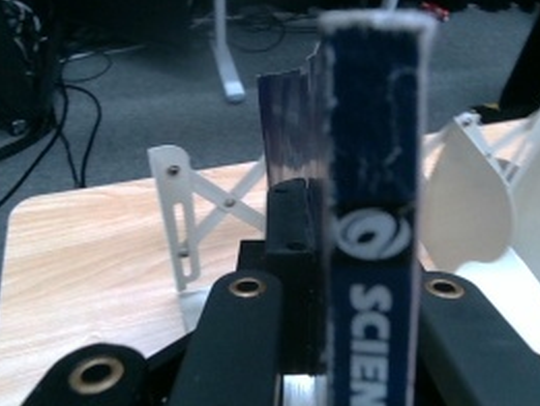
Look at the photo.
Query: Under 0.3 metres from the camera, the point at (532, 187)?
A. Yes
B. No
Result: B.
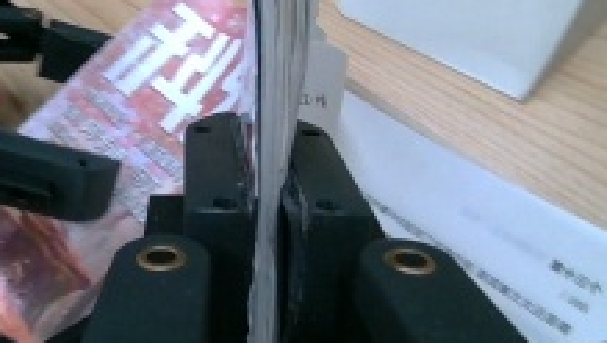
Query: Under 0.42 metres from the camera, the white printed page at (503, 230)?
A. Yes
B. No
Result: A.
